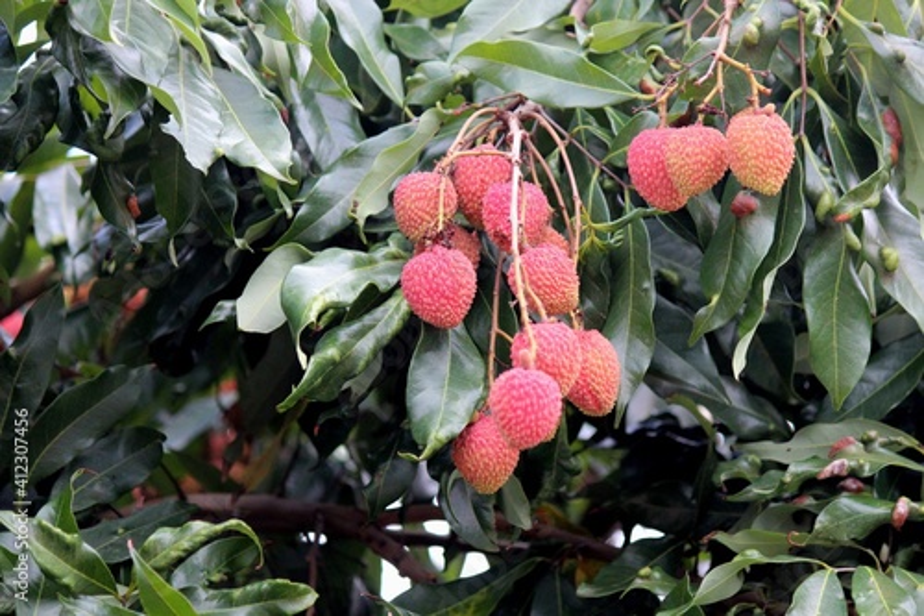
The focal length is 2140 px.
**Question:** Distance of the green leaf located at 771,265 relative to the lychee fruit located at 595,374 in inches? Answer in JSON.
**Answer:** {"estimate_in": 4.8}

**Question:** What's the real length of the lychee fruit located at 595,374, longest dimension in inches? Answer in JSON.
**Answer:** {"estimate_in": 1.3}

